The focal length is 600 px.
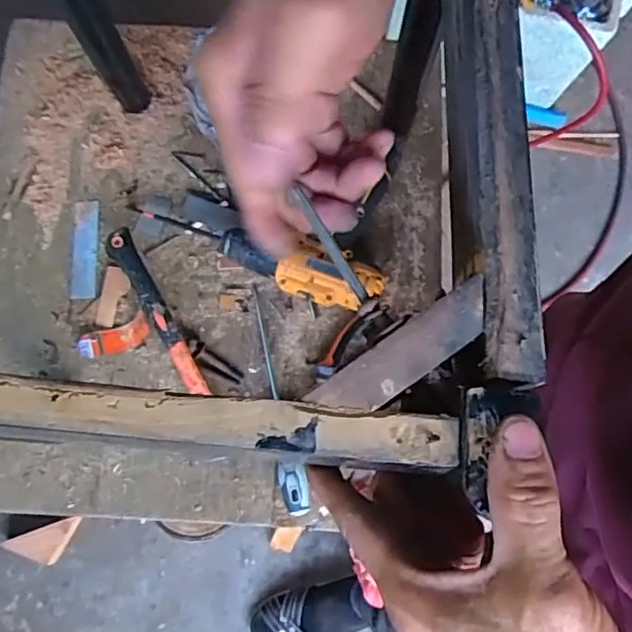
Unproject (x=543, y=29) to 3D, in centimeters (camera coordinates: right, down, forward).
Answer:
(39.8, -50.2, 105.6)

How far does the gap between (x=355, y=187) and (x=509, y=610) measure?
7.62 inches

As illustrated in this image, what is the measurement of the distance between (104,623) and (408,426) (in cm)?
105.7

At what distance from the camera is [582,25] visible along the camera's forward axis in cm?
103.4

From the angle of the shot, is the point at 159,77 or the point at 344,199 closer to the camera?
the point at 344,199

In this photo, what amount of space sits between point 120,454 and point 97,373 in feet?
0.310

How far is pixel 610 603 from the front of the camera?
379mm

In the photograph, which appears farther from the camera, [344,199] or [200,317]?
[200,317]

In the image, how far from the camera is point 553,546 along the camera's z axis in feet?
0.710

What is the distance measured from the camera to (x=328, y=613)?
1.049m

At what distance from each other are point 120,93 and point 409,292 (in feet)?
1.357

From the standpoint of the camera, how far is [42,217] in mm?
723

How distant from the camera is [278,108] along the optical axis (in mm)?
231

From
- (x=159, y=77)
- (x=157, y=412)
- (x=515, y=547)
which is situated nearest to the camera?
(x=515, y=547)

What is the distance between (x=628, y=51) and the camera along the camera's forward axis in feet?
4.395

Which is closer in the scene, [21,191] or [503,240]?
[503,240]

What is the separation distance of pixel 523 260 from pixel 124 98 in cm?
60.8

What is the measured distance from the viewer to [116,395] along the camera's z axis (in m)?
0.250

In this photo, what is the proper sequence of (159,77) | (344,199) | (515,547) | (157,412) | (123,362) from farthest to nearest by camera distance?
(159,77), (123,362), (344,199), (157,412), (515,547)

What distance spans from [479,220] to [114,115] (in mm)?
605

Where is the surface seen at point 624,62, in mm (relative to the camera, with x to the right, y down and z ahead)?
(686, -564, 1339)

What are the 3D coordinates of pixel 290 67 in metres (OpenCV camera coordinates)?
(-0.010, -0.092, 0.223)

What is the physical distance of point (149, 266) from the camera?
70.6 cm
